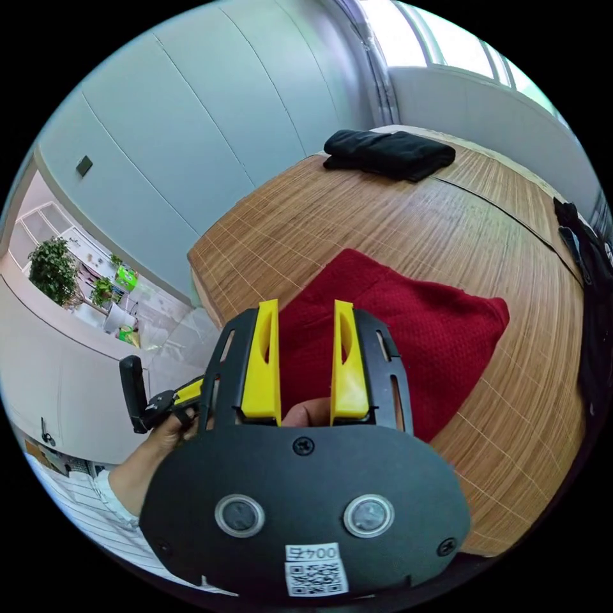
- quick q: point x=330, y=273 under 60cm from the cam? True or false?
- True.
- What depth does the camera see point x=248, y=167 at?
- 118.3cm.
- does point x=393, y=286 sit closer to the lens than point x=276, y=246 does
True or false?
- True.
